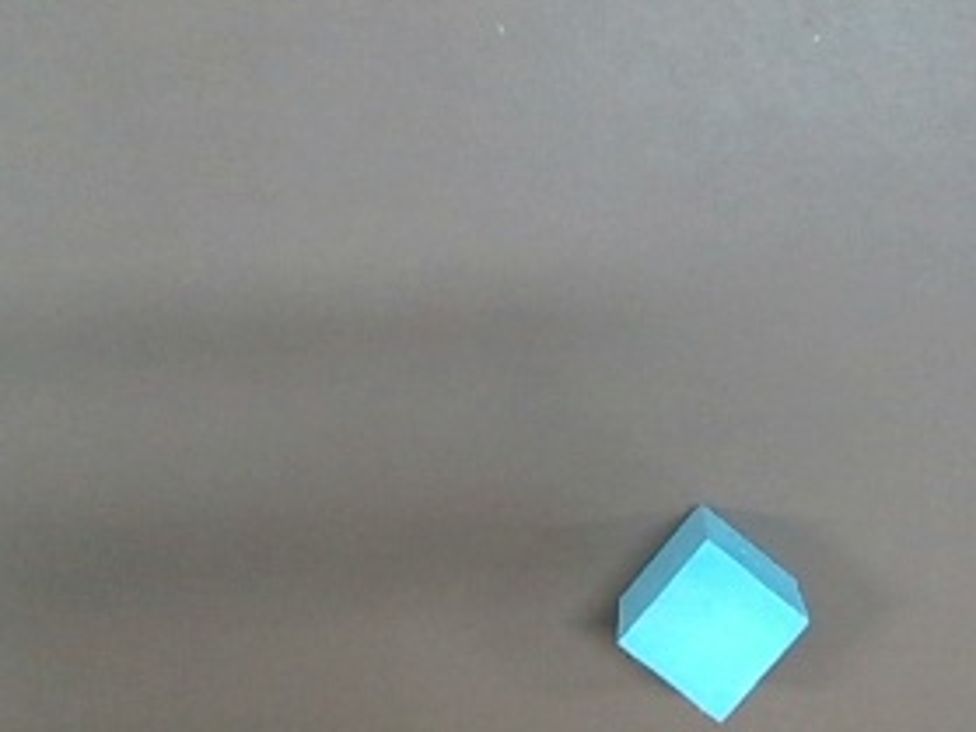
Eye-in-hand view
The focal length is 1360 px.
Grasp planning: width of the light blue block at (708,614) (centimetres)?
Around 6.6 centimetres
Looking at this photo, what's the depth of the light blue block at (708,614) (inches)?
Around 22.7 inches
